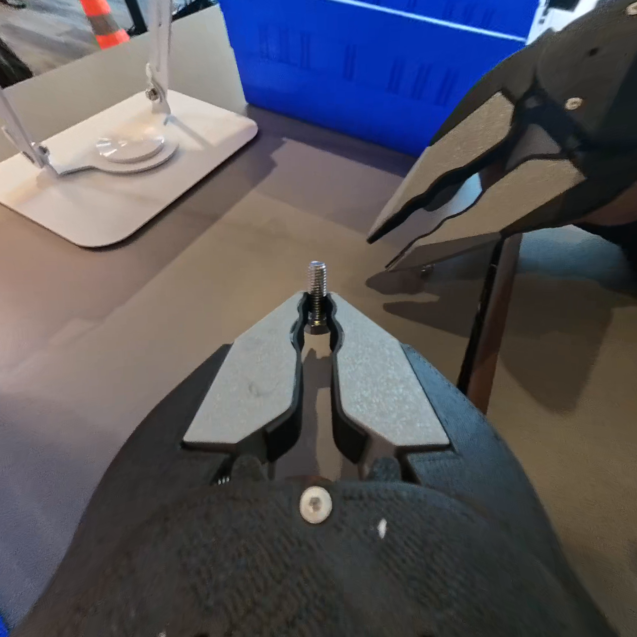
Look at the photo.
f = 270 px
Which would the camera see as farther away: the threaded bolt @ (317, 286) or point (242, 292)?
Comparing how far the threaded bolt @ (317, 286) and point (242, 292) are from the camera, the farther is point (242, 292).
Nearer to camera: the grey tabletop @ (206, 310), or point (245, 200)?
In the depth comparison of the grey tabletop @ (206, 310) and point (245, 200), the closer one is the grey tabletop @ (206, 310).
Guess how far point (537, 150) is from the lens.
Point (537, 150) lies at roughly 153mm from the camera.
What's the range from the camera to point (103, 369)?
The picture puts point (103, 369) at a depth of 168mm.
What depth would a depth sensor at the camera report for point (442, 441)?
The camera is separated from point (442, 441) by 64mm.
What distance is point (373, 88) from the camera at?
Point (373, 88) appears at a camera distance of 257mm.
Camera distance of point (219, 156)?
The z-distance from the camera to point (219, 156) is 272mm.
